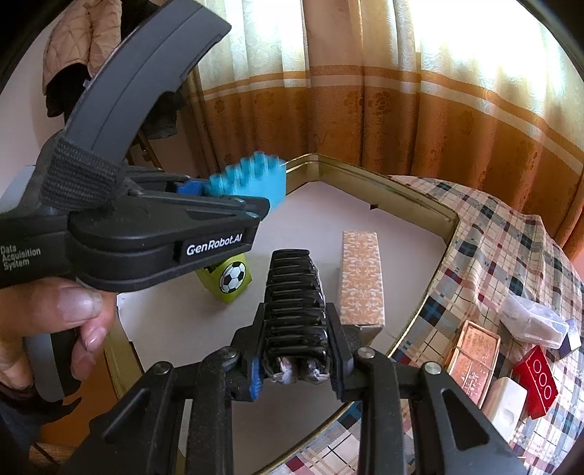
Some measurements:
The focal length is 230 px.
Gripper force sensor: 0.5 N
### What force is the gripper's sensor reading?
The gripper's force sensor reads 0.5 N.

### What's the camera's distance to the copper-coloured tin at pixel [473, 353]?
around 114 millimeters

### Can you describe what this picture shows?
A hand holds a black gripper over a pale bin with a few small objects in it, on a table with a checked cloth and more small items to the right, with brown and white curtains behind.

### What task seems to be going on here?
Someone seems to be using a hand-held gripper to move small objects into or out of a bin.

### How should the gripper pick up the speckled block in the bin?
Grip it gently by two opposite sides and lift it straight up, clear of the bin's rim.

